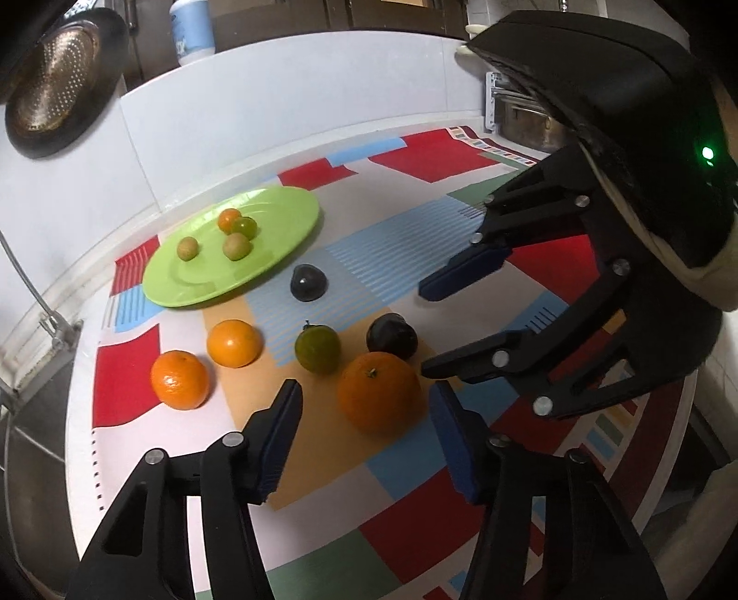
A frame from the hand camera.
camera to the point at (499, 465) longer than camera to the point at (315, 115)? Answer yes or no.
No.
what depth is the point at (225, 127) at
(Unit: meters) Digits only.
0.308
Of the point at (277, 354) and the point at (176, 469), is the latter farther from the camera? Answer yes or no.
No.
